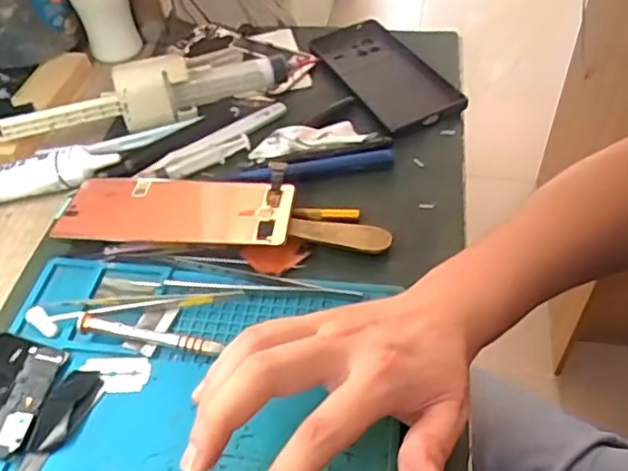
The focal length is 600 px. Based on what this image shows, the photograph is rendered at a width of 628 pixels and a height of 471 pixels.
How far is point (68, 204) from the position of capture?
17.09 inches

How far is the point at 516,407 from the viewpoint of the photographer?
592 millimetres

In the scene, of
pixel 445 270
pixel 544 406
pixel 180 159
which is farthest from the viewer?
pixel 544 406

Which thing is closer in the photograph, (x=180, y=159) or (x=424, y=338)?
(x=424, y=338)

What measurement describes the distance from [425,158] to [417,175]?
0.020 meters

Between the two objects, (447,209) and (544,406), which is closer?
(447,209)

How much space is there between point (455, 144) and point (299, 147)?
12.5 centimetres

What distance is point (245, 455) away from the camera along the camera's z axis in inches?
12.59

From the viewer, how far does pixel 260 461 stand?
12.49 inches

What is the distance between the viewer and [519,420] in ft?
1.891

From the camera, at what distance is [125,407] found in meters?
0.345

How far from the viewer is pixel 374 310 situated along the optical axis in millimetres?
323

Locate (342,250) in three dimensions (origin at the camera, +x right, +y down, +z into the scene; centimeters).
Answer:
(2.0, 1.0, 41.1)

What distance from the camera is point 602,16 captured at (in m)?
0.952

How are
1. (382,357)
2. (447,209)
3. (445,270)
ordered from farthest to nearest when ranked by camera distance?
(447,209)
(445,270)
(382,357)

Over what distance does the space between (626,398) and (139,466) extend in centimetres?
118.8

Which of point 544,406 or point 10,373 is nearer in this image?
point 10,373

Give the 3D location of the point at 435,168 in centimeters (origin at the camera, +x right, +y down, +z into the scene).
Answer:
(9.5, -5.2, 47.0)

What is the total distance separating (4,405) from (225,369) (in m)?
0.153

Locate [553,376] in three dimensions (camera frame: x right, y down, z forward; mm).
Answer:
(476, 280, 1175)

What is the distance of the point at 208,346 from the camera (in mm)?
361

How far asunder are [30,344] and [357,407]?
22.4cm

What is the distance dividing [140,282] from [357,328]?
7.01 inches
